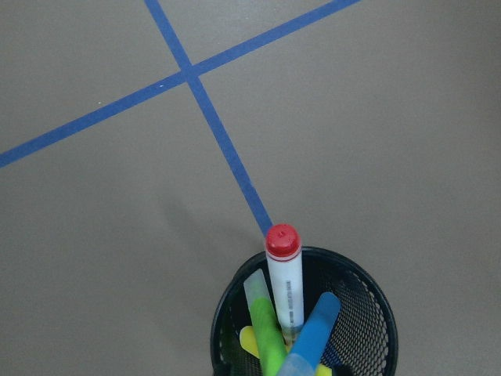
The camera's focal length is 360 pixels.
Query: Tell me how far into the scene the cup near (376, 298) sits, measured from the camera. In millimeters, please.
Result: Around 180 millimeters
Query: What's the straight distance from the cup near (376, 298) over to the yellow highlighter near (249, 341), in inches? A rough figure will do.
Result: Around 3 inches
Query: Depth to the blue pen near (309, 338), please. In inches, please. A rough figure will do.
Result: Around 7 inches
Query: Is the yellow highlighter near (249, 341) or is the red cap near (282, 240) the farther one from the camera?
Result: The yellow highlighter
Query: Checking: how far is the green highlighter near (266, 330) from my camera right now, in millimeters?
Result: Around 202 millimeters
